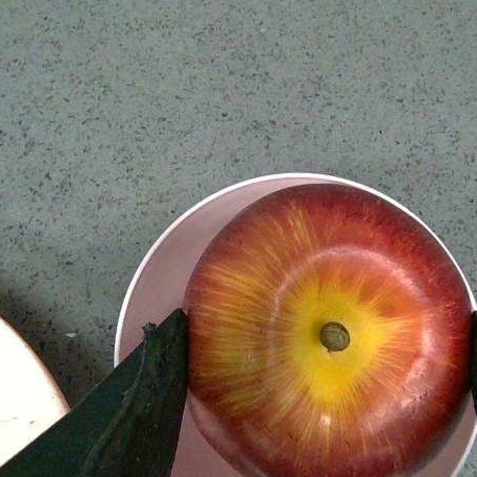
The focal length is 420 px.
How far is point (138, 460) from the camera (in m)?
0.073
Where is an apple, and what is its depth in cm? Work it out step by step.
Pixel: (329, 307)
Edge pixels: (190, 338), (470, 338)
Size in pixels = 470 - 190 = 280 px
True size ≈ 6.3 cm
Depth = focal length × true size / size in pixels = 420 × 6.3 / 280 = 9.4 cm
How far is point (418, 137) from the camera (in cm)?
21.7
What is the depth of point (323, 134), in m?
0.212
